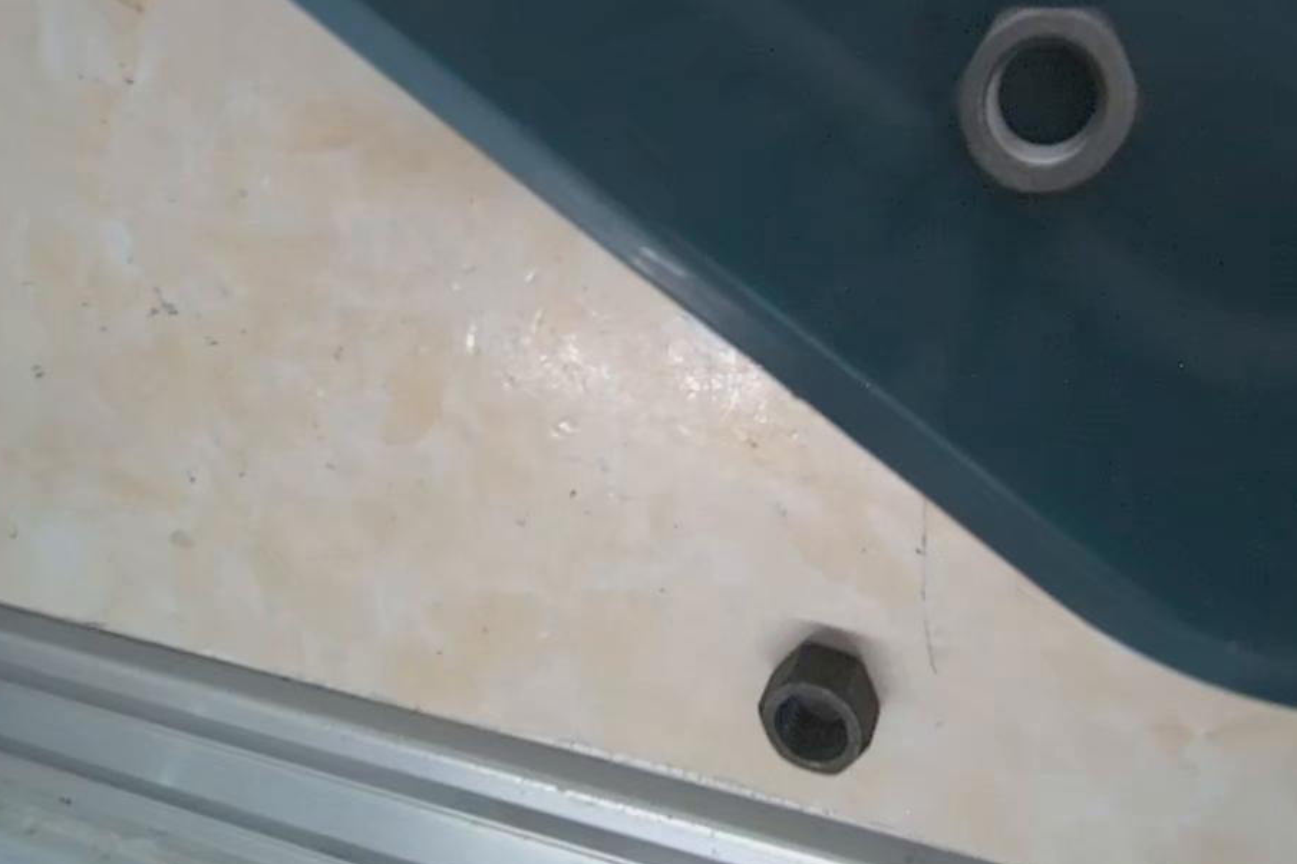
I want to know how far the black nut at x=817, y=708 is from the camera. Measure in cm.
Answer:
19.8
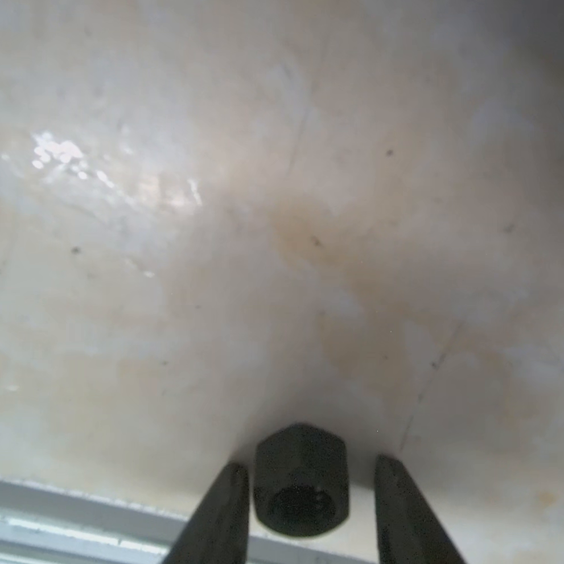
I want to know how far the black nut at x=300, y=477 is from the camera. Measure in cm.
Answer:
7.9
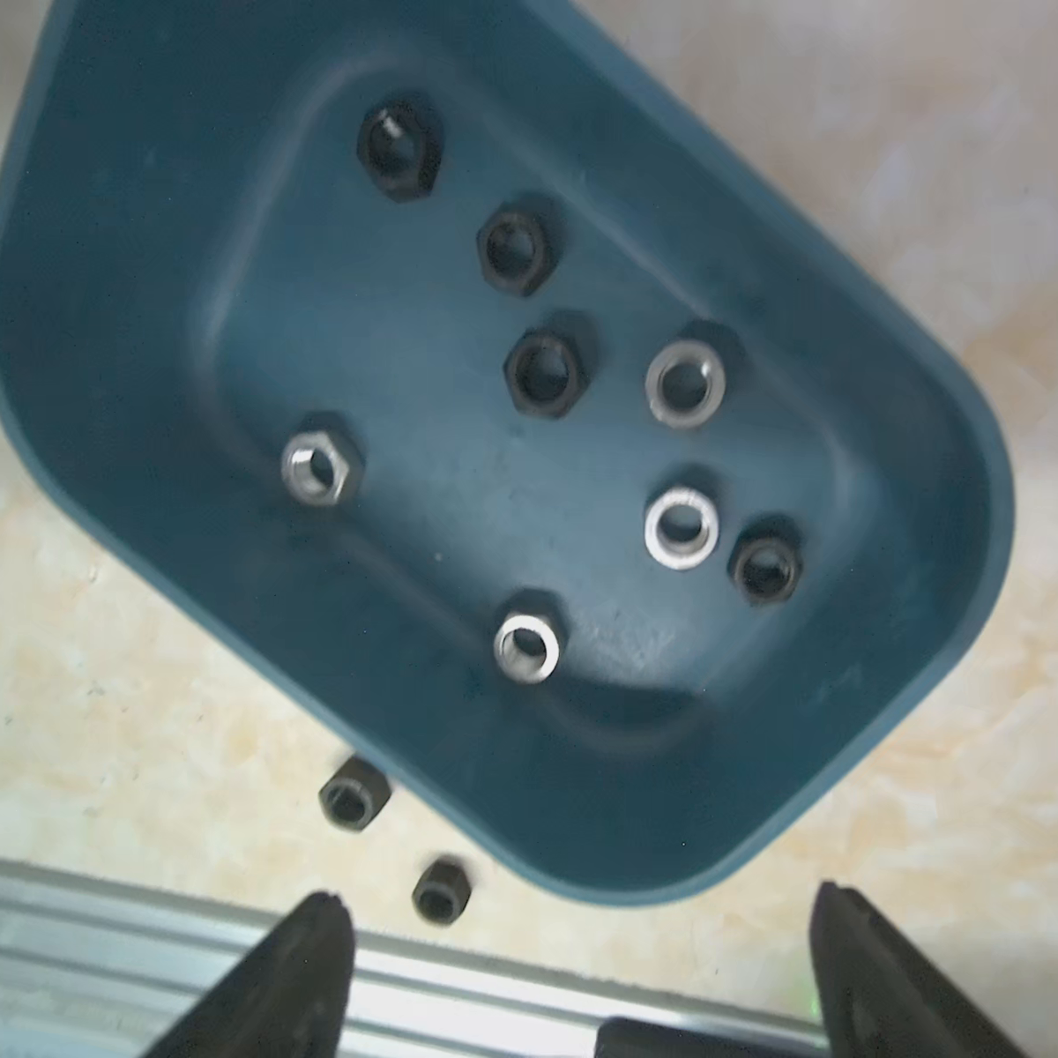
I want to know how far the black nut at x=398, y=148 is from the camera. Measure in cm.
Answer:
18.3
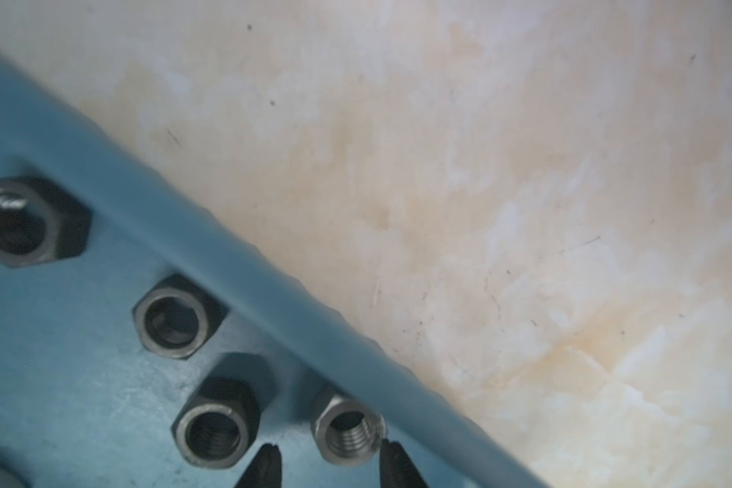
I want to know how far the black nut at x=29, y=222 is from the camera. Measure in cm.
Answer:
8.4
